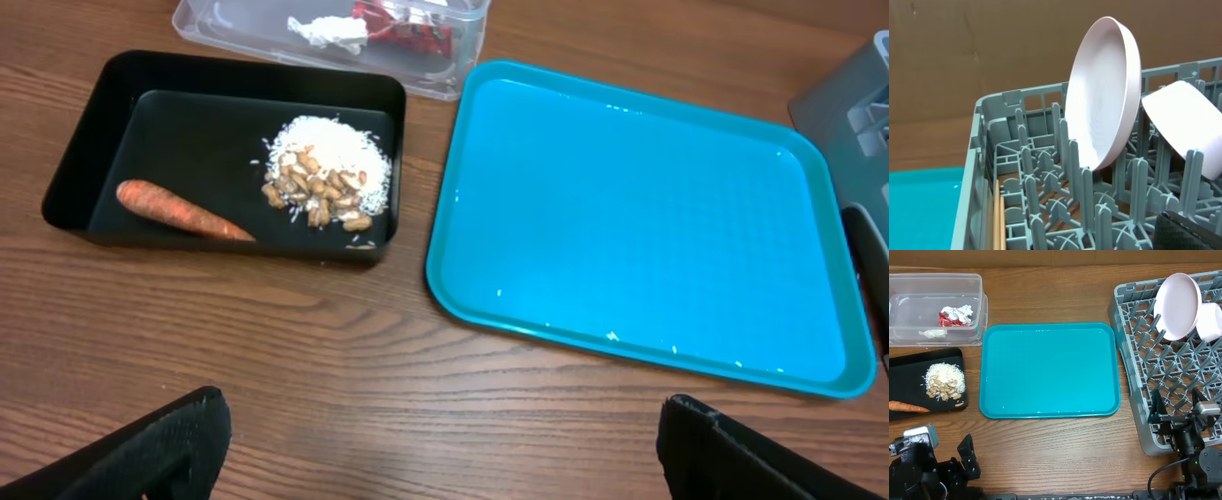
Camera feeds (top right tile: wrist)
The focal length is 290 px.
Q: camera to the chopsticks at <1000, 234> distance pls
Give it in centimeters. Return JSON.
A: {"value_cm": 28.9}
Q: Which one is less deep in the scene, pixel <917, 135> or pixel <919, 190>? Return JSON.
A: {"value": "pixel <919, 190>"}
Q: I want the one farther from the camera, pixel <1203, 191> or pixel <1021, 23>. Return JSON.
A: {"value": "pixel <1021, 23>"}
Q: Pixel <1203, 191> from the chopsticks at <1000, 234>, distance? Give it in centimeters. Return JSON.
A: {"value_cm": 22.2}
Q: Of pixel <1077, 217> and pixel <895, 135>, which sits deeper in the scene? Return JSON.
A: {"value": "pixel <895, 135>"}
Q: What's the depth of pixel <1124, 123> in this frame? Give it in centimeters. Return JSON.
A: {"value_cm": 27.9}
